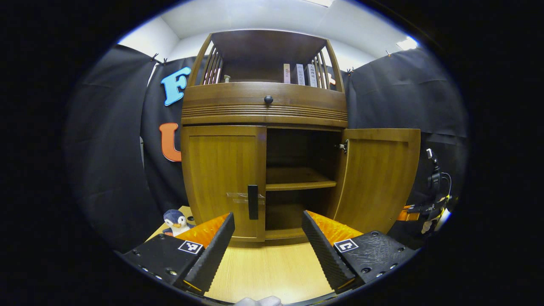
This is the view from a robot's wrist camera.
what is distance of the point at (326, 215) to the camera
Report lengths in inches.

Measured from the camera, the point at (326, 215) is 19.0 inches away.

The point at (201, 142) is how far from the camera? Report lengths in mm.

The point at (201, 142) has a depth from the camera of 361 millimetres.

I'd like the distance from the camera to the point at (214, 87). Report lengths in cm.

The range from the camera to the point at (214, 87) is 34.5 centimetres.

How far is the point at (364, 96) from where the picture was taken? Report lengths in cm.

The range from the camera to the point at (364, 96) is 86.4 centimetres.

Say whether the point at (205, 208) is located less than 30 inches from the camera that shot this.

Yes.

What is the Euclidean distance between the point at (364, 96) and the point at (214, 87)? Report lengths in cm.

The point at (364, 96) and the point at (214, 87) are 115.9 centimetres apart.

